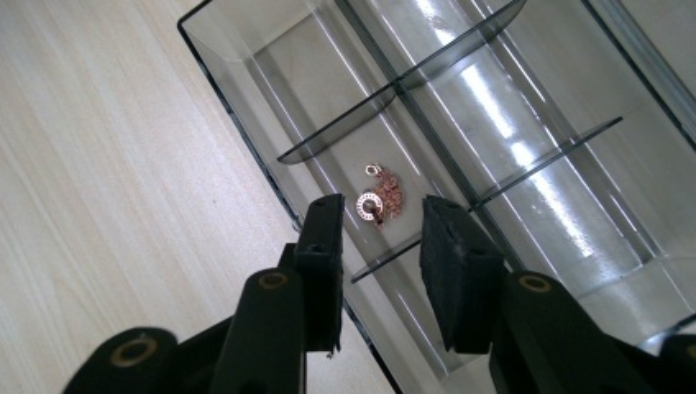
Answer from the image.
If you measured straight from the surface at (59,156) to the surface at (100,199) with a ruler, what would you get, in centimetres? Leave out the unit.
3.6
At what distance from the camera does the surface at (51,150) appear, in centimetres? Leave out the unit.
19.8
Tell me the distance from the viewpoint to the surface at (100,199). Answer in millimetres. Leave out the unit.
192
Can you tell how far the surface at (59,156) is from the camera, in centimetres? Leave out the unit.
19.7
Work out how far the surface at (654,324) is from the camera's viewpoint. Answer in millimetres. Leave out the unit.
147
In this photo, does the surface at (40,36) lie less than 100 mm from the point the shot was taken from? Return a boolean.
false
